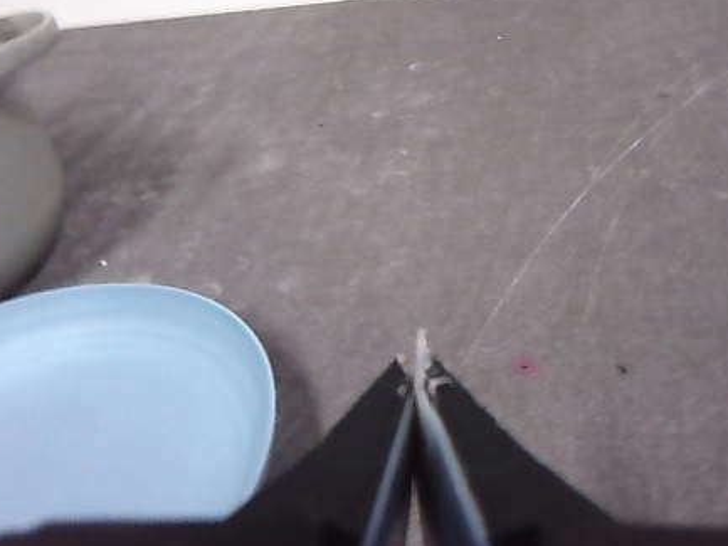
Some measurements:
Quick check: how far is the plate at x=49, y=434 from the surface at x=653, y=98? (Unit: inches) approx. 15.1 inches
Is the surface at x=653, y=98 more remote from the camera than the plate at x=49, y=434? yep
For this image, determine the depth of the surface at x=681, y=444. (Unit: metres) approx. 0.257 metres
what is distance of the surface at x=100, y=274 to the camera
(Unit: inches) approx. 16.2 inches
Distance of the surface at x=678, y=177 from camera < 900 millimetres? yep
